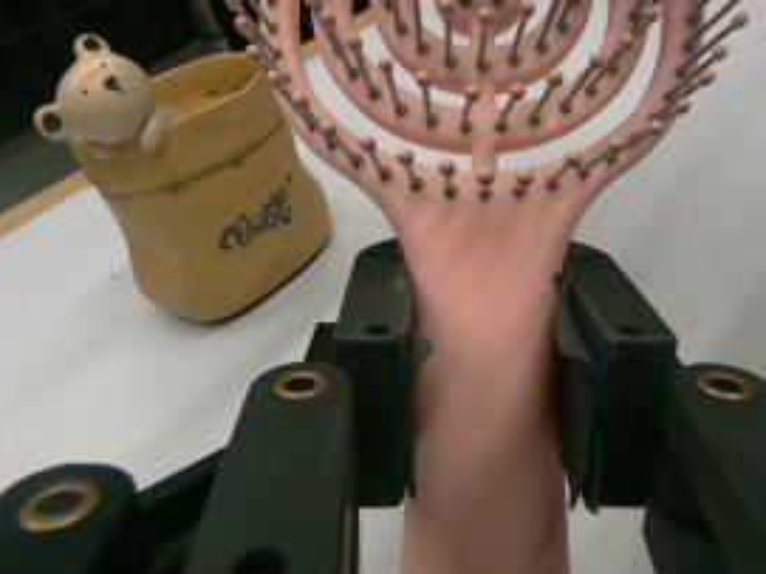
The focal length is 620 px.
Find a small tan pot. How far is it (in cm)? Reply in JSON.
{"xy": [216, 199], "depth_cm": 21.8}
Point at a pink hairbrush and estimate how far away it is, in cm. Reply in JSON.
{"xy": [490, 417], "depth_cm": 9.4}
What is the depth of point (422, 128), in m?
0.101
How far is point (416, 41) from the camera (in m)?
0.099
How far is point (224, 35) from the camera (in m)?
1.675
